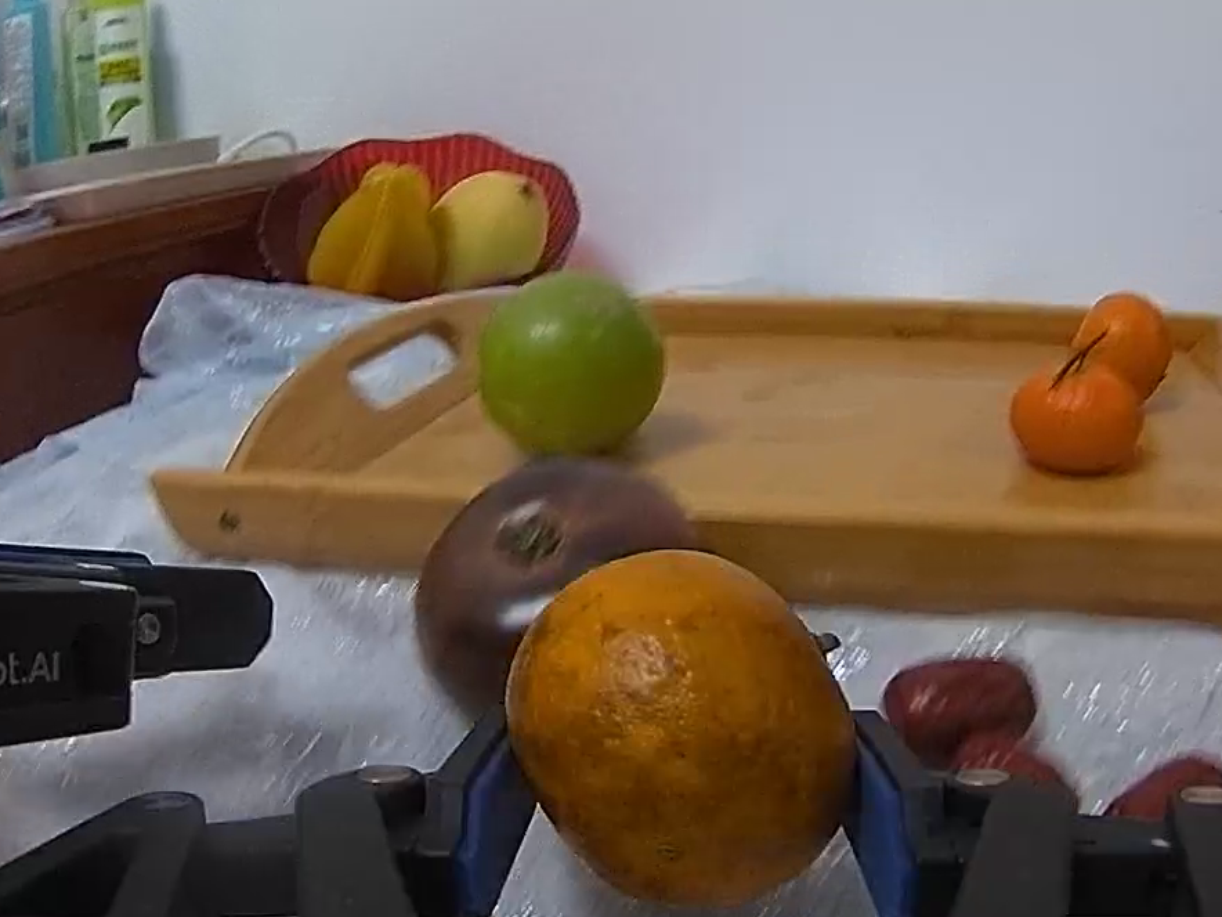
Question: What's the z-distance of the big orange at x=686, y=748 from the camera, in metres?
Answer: Approx. 0.111 m.

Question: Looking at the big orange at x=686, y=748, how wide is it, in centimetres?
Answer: Approx. 3.8 cm.

